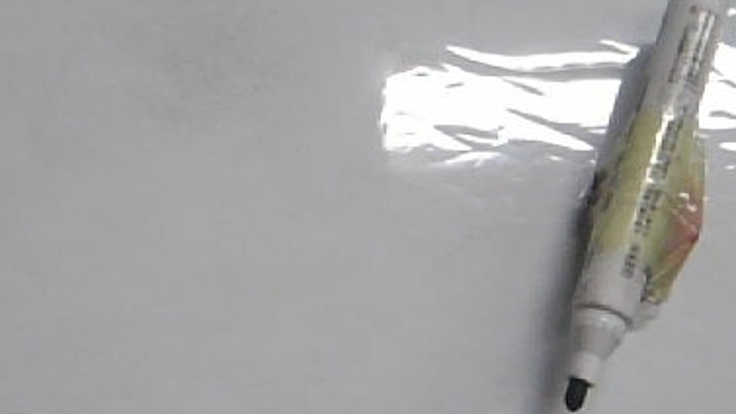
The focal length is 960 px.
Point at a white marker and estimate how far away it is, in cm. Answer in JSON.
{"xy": [649, 196], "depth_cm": 24.5}
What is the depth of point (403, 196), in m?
0.270
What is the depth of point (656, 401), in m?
0.255
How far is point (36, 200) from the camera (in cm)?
26.6
